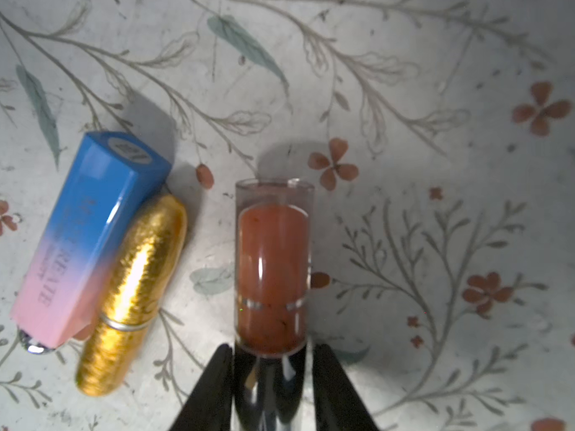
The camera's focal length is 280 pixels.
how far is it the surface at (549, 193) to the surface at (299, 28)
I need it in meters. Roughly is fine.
0.08 m
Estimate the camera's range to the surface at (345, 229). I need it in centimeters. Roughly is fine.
9 cm
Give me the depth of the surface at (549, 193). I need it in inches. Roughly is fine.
3 in
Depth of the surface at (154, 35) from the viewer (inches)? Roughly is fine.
3 in
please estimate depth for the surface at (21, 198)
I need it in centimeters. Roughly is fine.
11 cm
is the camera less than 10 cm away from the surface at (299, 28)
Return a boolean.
true
